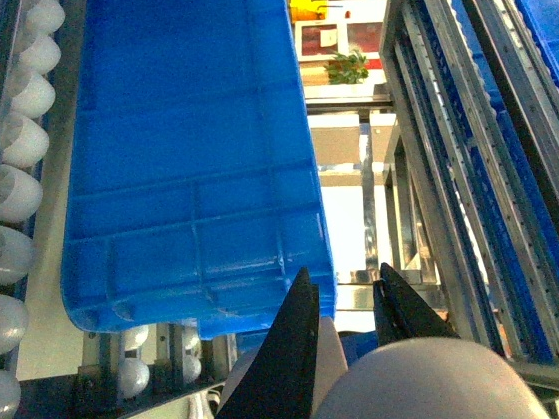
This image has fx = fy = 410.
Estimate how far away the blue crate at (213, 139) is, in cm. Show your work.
Real span ≈ 15.1 cm
Opposite edges: (74, 139), (310, 139)
Apparent span = 310 - 74 = 236 px
Depth = focal length · real span / apparent span = 410 · 15.1 / 236 = 26.2 cm
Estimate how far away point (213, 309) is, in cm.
24.7
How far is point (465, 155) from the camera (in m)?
0.844
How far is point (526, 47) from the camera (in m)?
0.597
